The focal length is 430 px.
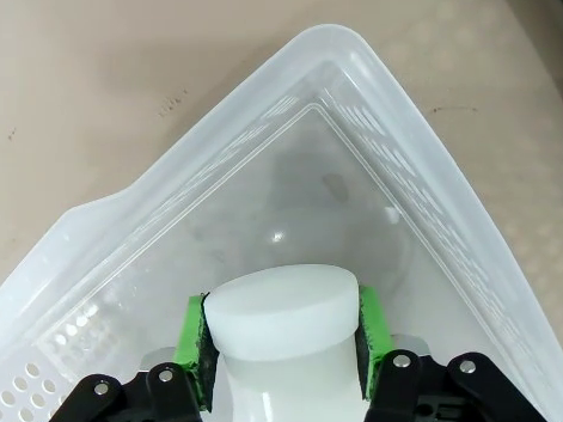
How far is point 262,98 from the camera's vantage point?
78 mm

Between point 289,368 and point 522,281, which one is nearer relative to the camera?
point 522,281

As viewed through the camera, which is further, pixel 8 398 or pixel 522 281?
pixel 8 398

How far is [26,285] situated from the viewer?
0.096 metres

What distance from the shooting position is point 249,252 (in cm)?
16.9

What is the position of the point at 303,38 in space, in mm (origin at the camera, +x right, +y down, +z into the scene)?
(4, -31, 73)

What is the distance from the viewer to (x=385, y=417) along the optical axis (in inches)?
3.41

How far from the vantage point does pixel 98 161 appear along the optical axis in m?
0.163

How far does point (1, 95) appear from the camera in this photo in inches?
6.13

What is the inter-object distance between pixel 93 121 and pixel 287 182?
80 mm

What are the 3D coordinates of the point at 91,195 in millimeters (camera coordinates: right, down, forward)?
(-78, -6, 167)

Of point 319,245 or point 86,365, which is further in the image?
point 86,365

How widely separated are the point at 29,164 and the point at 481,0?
0.194 m

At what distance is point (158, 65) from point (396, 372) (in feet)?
0.425

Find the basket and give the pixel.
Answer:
(182, 191)

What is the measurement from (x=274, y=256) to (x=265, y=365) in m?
0.054

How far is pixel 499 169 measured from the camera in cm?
15.5

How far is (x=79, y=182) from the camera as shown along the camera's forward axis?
16.6 centimetres
